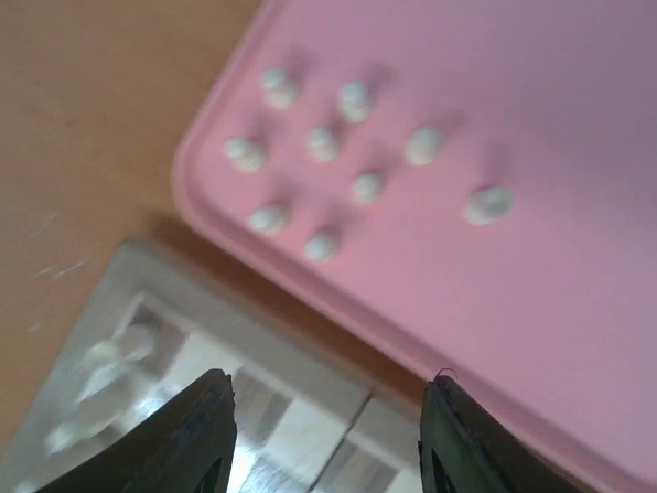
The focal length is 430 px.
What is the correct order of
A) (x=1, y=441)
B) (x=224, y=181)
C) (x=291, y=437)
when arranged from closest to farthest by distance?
(x=291, y=437) → (x=224, y=181) → (x=1, y=441)

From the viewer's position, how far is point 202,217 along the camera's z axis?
0.728 ft

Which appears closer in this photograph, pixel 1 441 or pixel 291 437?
pixel 291 437

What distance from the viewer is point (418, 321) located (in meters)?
0.218

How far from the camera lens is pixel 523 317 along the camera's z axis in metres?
0.212

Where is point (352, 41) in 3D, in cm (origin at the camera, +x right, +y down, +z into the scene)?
(1.2, -10.5, 21.9)

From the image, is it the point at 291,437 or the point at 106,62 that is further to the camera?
the point at 106,62

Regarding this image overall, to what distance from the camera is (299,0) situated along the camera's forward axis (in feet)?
0.725

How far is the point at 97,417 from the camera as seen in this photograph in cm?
21.6

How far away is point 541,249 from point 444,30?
11.9 centimetres

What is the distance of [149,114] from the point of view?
0.772 ft

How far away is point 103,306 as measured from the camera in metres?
0.214

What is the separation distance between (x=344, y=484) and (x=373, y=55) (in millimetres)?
210

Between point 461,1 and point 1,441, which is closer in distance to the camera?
point 461,1

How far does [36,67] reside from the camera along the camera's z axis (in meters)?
0.243

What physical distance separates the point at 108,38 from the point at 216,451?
0.241 m

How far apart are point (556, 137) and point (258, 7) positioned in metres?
0.166

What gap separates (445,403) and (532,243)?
155mm

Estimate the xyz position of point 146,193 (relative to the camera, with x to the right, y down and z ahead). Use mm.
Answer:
(-100, -29, 237)

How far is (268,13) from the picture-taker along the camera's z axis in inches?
8.52

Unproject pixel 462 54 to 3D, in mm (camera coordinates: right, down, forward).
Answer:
(66, -95, 213)

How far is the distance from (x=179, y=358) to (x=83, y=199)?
0.357ft

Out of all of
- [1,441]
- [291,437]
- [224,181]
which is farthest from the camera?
[1,441]
